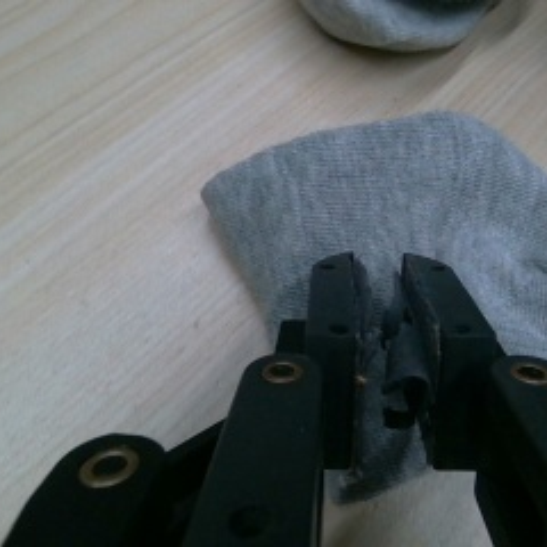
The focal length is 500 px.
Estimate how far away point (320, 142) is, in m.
0.106
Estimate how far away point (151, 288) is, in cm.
11.6
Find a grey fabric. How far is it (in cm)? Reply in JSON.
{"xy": [399, 26], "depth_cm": 14.6}
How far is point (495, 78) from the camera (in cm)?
16.1
